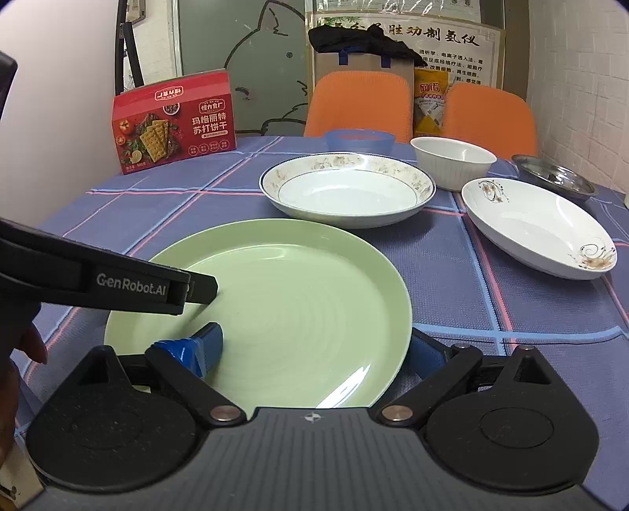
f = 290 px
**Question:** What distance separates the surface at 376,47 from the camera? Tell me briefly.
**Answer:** The depth is 94.7 cm.

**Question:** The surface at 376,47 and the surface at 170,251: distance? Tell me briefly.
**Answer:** About 118.8 cm.

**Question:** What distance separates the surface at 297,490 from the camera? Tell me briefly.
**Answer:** Depth: 3.6 cm.

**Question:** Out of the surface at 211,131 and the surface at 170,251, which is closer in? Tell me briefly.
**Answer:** Looks like the surface at 170,251.

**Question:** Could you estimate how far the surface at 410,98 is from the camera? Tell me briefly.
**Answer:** Maybe 80.2 cm.

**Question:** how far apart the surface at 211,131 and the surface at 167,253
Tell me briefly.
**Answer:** They're about 37.5 cm apart.

